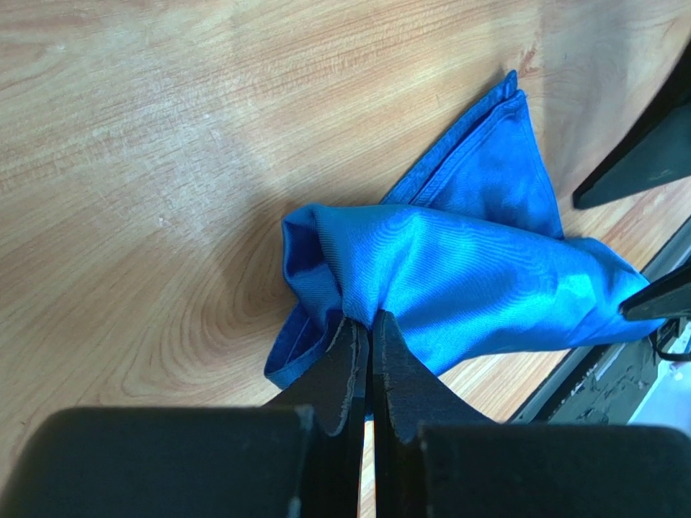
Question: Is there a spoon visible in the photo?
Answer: No, there is no spoon visible.

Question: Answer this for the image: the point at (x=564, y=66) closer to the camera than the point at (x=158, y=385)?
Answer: No.

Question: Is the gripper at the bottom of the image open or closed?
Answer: Closed, pinching the fabric.

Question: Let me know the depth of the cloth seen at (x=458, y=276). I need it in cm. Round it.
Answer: 17 cm.

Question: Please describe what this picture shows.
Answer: A dark gripper is pinching a piece of blue fabric over a surface with a light wood-grain pattern, while other dark, pointed parts are visible at the right edge.

